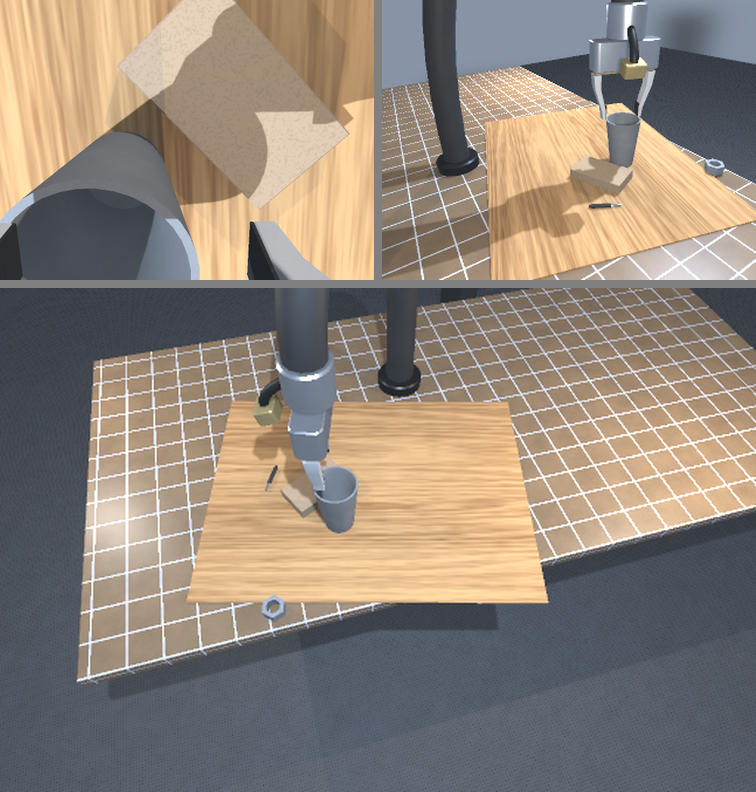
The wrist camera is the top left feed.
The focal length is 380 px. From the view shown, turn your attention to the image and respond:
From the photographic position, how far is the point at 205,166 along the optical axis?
0.227 metres

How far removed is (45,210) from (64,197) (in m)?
0.024

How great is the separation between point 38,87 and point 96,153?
78 mm

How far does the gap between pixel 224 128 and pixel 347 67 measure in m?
0.079

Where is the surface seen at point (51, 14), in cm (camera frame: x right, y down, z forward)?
(-7.1, -6.6, 19.9)

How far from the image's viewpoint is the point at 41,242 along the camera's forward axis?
15.8 cm

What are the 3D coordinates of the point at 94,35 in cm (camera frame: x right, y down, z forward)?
(-4.9, -5.6, 20.3)

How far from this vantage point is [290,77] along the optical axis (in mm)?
196

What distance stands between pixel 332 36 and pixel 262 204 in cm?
9.9

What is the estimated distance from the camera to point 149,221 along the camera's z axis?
0.669 ft

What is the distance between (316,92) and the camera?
21.9cm

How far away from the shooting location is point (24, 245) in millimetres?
144

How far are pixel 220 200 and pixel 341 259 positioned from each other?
8.8cm

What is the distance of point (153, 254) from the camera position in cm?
17.6

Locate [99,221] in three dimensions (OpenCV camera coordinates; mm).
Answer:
(-48, 45, 207)

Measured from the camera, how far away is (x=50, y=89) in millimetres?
209

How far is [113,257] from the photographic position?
0.185 m
